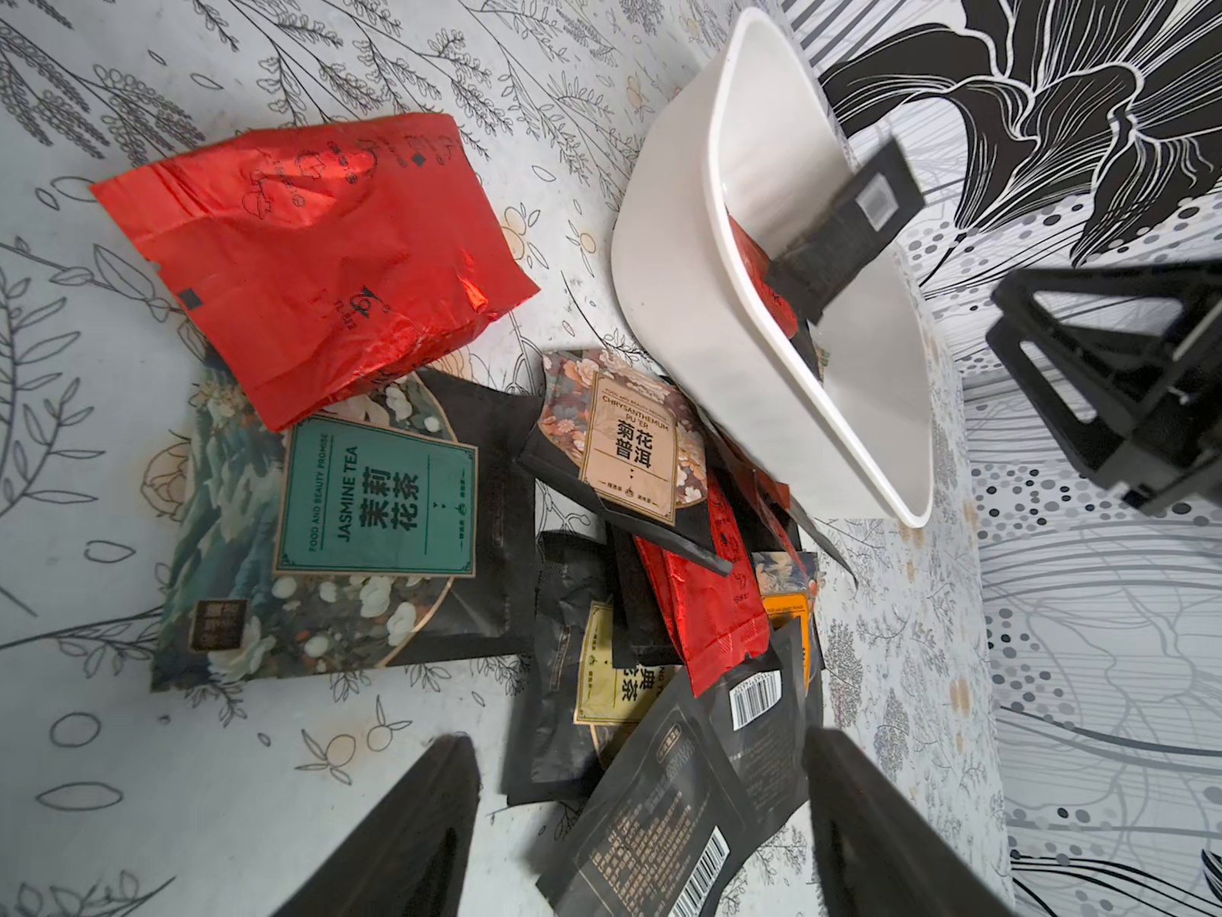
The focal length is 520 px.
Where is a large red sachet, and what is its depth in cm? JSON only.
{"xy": [318, 254], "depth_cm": 12.0}
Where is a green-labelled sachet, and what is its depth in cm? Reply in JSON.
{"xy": [373, 508], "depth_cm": 13.2}
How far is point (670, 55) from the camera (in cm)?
29.7
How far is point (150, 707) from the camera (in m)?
0.102
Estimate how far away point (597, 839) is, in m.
0.157
